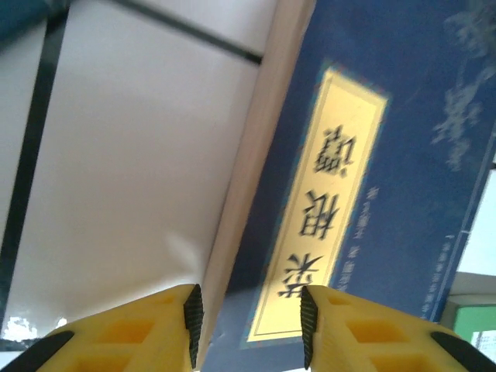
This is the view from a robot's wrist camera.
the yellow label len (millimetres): 91
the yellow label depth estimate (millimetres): 103
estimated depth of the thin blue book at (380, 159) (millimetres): 109
